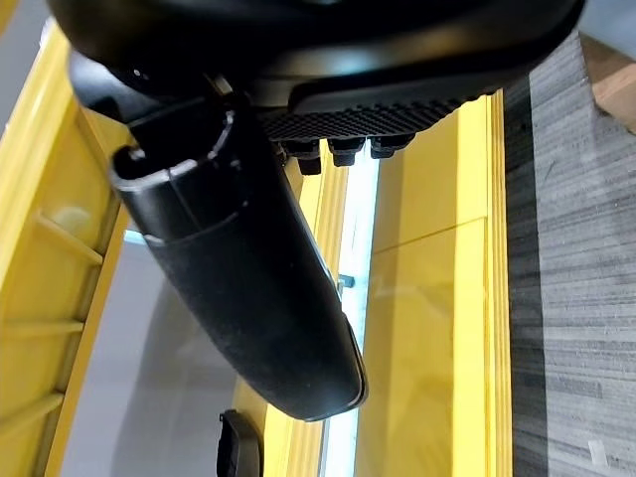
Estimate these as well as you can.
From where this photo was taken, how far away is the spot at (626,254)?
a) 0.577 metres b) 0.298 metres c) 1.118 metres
a) 0.577 metres
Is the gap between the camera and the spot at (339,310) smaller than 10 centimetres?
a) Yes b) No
a) Yes
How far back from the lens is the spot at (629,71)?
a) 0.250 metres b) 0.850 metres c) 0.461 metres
c) 0.461 metres
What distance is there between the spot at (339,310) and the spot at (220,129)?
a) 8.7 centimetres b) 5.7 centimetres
b) 5.7 centimetres
